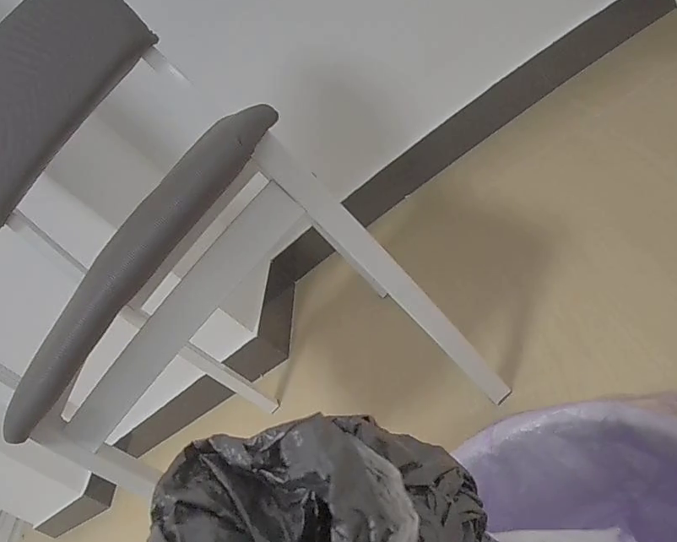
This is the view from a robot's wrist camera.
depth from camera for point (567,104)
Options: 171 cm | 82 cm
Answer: 82 cm
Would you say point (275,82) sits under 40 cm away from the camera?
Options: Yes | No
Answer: No
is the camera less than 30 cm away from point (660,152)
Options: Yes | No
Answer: No
